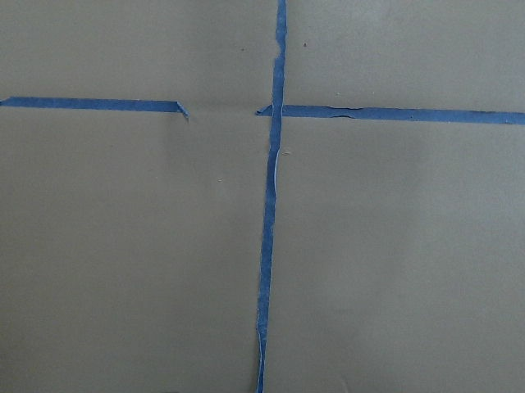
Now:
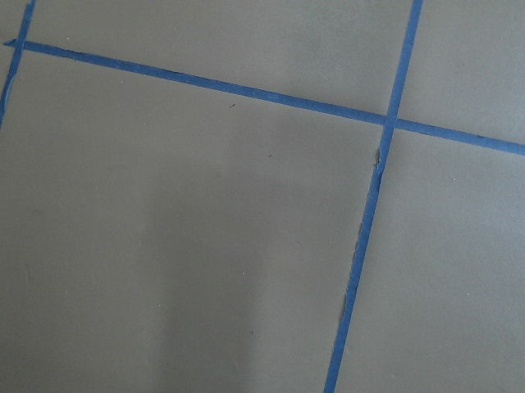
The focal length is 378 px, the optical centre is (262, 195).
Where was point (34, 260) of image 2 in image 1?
[350, 369]
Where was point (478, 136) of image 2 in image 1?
out of view
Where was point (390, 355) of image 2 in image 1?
out of view
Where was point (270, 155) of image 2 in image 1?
out of view
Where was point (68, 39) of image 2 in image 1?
[336, 94]
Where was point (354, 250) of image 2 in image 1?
out of view
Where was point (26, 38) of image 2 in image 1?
[282, 102]
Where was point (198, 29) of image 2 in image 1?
[506, 52]
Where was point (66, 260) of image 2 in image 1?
[391, 363]
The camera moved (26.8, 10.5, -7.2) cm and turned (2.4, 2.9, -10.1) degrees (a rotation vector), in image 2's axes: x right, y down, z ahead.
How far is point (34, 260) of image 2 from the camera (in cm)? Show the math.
Match in image 1: (350, 369)
Lens distortion: small
With the camera's turn undone = (350, 369) rotated by (-2.4, -2.9, 10.1) degrees = (298, 398)
Shift in x = 298 - 34 = 264 px
Pixels from centre = 298 - 262 = 36 px
Depth = (focal length * move right - pixels from centre * move ahead) / shift = (378 * 26.8 - 36 * (-7.2)) / 264 = (10130.4 - (-259.2)) / 264 = 10389.6 / 264 = 39.4 cm
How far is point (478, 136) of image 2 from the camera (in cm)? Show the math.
Match in image 1: out of view, so can't triangulate
Estimated depth ≈ 37.3 cm
